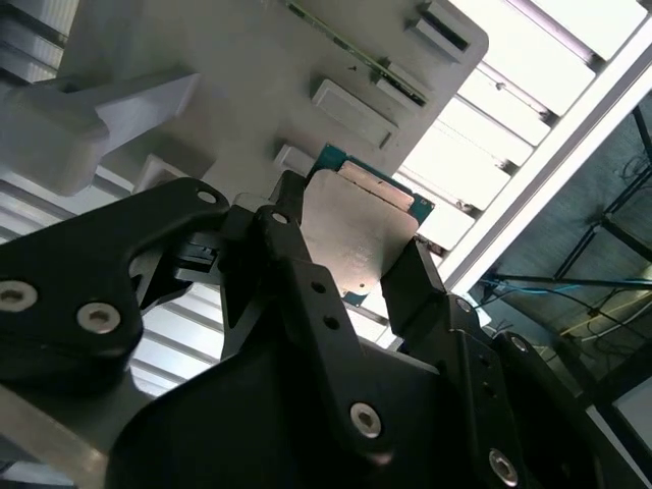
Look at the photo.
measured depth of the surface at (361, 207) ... 14.3 centimetres
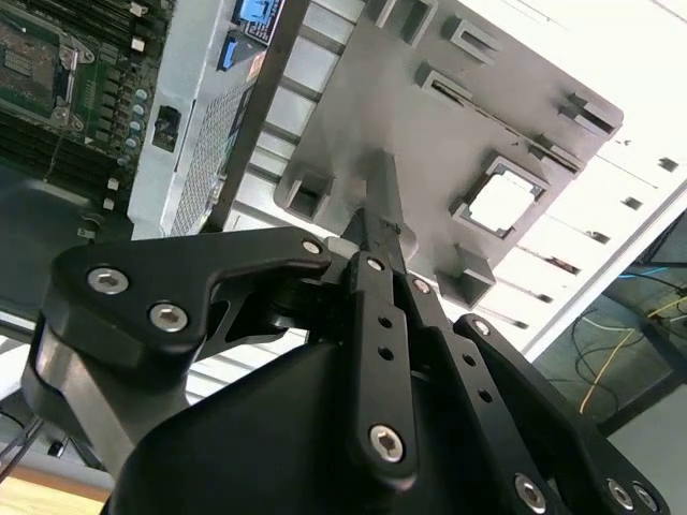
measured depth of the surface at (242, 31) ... 19.7 centimetres
